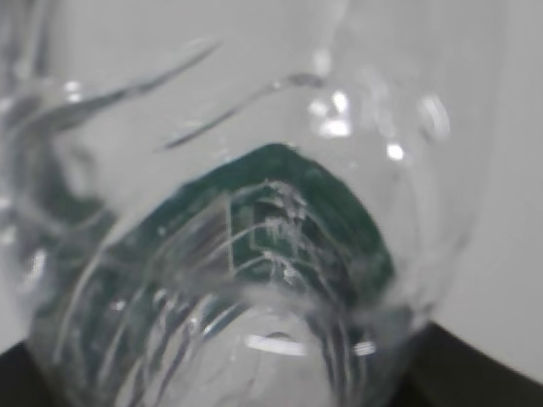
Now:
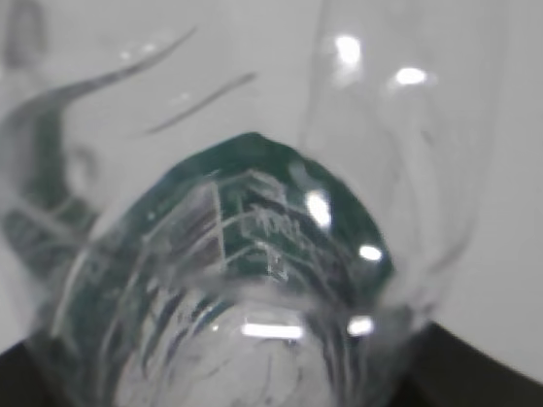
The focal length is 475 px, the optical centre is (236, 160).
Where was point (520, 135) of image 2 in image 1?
[500, 198]
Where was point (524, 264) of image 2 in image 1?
[475, 321]
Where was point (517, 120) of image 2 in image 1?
[500, 184]
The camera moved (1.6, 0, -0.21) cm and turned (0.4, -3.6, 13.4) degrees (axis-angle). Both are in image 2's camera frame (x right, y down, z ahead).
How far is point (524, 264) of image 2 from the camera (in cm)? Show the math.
Match in image 1: (475, 321)
Lens distortion: small
With the camera's turn undone = (475, 321) rotated by (-0.4, 3.6, -13.4) degrees = (547, 265)
Disparity in x = 547 - 524 = 23 px
Pixels from centre = 547 - 236 = 311 px
Depth = (focal length × move right - pixels from centre × move ahead) / disparity = (475 × 1.6 - 311 × (-0.21)) / 23 = (760 - (-65.31)) / 23 = 825.31 / 23 = 35.9 cm
